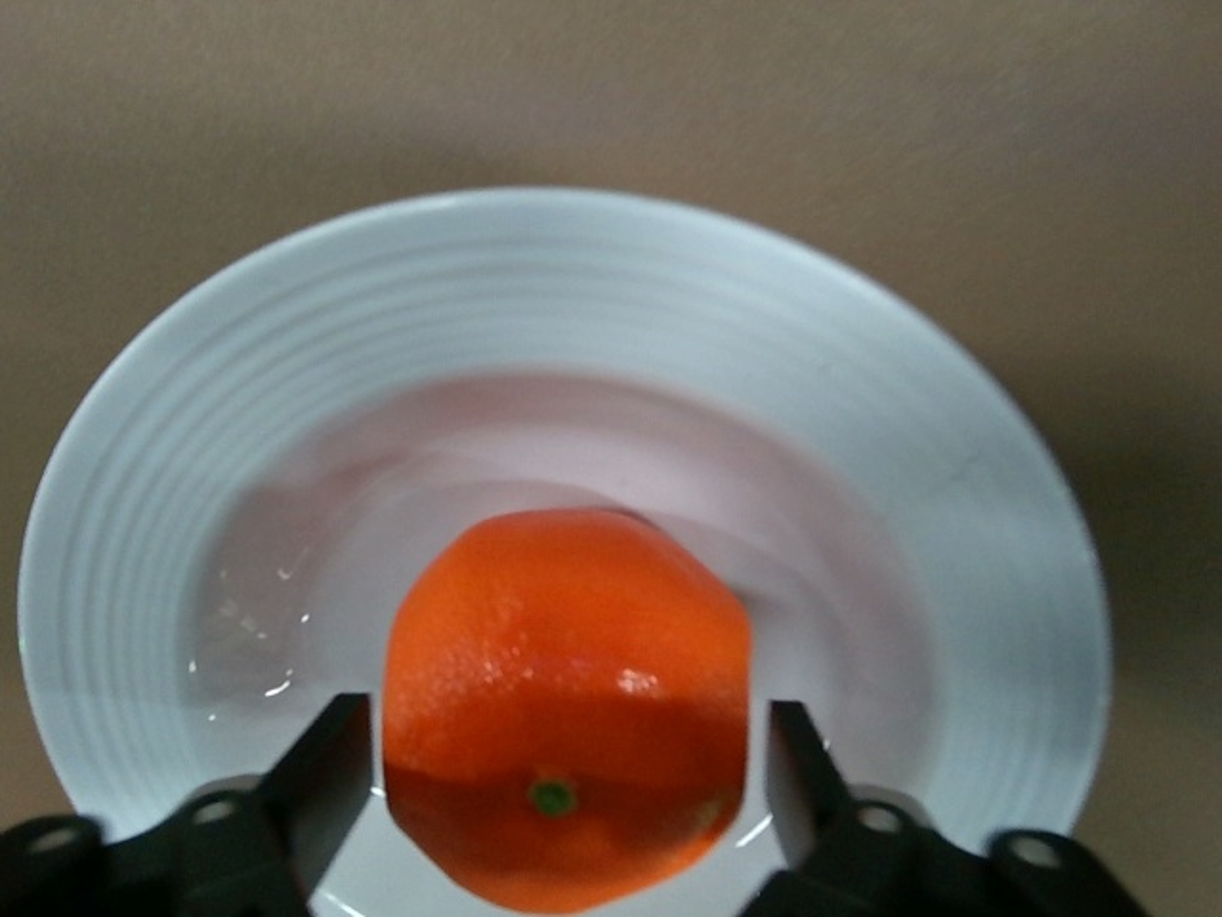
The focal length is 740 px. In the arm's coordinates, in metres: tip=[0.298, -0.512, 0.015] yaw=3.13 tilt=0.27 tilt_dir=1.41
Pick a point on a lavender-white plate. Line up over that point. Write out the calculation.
Lavender-white plate: at (575, 268)
Where the gripper would land: (570, 746)
Error right in the picture ≈ 0.005 m
Error up in the picture ≈ 0.103 m
Picture right, in the arm's axes = (cos(yaw), sin(yaw)) = (cos(3.13), sin(3.13)) = (-1.000, 0.012)
Picture up, in the arm's axes = (-sin(yaw), cos(yaw)) = (-0.012, -1.000)
Move = error right · picture right + error up · picture up = 0.005 · (-1.000, 0.012) + 0.103 · (-0.012, -1.000) = (-0.006, -0.103) m
New position = tip + move = (0.298, -0.512) + (-0.006, -0.103) = (0.292, -0.615) m
Length of the move = √((-0.006)² + (-0.103)²) = 0.103 m
Lined up already (within 0.02 m)? 0.103 ≥ 0.02, so no
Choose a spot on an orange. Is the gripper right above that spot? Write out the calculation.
Orange: at (564, 698)
Where the gripper would land: (570, 746)
Error right in the picture ≈ 0.004 m
Error up in the picture ≈ 0.037 m
Picture right, in the arm's axes = (cos(yaw), sin(yaw)) = (cos(3.13), sin(3.13)) = (-1.000, 0.012)
Picture up, in the arm's axes = (-sin(yaw), cos(yaw)) = (-0.012, -1.000)
Move = error right · picture right + error up · picture up = 0.004 · (-1.000, 0.012) + 0.037 · (-0.012, -1.000) = (-0.004, -0.037) m
New position = tip + move = (0.298, -0.512) + (-0.004, -0.037) = (0.294, -0.549) m
Length of the move = √((-0.004)² + (-0.037)²) = 0.037 m
Lined up (within 0.02 m)? 0.037 ≥ 0.02, so no
